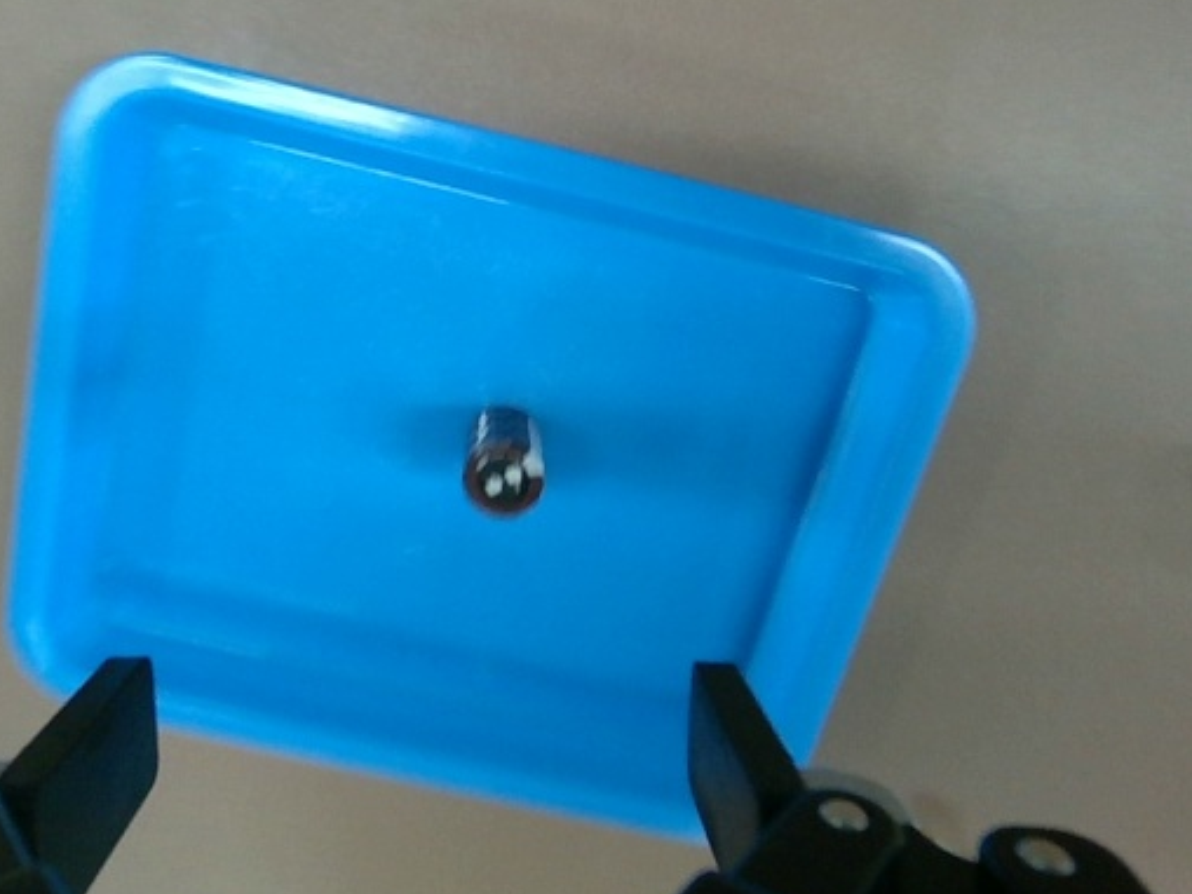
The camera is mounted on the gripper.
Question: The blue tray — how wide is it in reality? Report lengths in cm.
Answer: approximately 33.2 centimetres

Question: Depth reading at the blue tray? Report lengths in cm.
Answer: approximately 35.2 centimetres

